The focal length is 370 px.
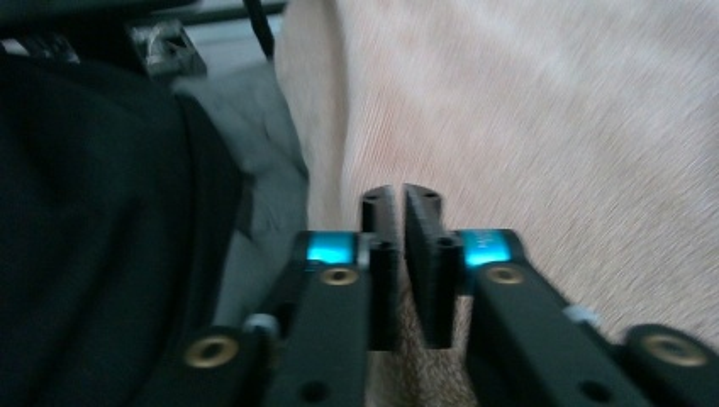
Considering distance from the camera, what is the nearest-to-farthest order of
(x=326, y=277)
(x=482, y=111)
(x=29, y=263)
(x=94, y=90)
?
(x=326, y=277) → (x=29, y=263) → (x=482, y=111) → (x=94, y=90)

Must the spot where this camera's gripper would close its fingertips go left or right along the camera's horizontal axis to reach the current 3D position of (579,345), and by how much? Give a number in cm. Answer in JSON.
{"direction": "right", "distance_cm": 2.3}

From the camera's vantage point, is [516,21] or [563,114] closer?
[563,114]

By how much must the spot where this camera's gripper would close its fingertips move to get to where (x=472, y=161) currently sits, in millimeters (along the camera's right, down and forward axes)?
(50, -28, 79)

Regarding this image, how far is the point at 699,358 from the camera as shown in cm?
5.2

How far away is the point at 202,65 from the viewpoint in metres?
1.11

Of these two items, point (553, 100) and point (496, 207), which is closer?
point (496, 207)

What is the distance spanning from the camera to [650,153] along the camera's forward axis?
0.19 m

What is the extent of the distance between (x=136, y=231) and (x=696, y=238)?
276mm

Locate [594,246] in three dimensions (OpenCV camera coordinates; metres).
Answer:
(0.110, 0.020, 0.170)

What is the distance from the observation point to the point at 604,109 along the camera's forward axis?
209mm

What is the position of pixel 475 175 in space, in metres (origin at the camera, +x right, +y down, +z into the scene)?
(0.060, -0.014, 0.189)

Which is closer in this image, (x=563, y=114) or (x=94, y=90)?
(x=563, y=114)

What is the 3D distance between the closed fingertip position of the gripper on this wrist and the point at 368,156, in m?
0.07

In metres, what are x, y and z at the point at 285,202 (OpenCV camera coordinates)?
(-0.056, 0.000, 0.284)

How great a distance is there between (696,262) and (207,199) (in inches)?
10.38

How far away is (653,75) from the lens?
0.711 ft

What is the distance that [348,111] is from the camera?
0.20 m

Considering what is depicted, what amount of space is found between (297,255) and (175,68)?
1.13 metres

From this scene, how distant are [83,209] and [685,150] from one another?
312mm

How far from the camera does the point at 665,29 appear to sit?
0.23 m

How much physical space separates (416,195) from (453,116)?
0.379 ft

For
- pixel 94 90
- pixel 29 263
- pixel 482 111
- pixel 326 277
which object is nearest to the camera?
pixel 326 277

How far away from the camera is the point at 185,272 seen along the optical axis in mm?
213

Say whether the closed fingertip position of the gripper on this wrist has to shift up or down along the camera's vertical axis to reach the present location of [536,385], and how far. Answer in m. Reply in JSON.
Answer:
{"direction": "down", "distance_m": 0.018}

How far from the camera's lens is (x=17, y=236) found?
0.532 ft
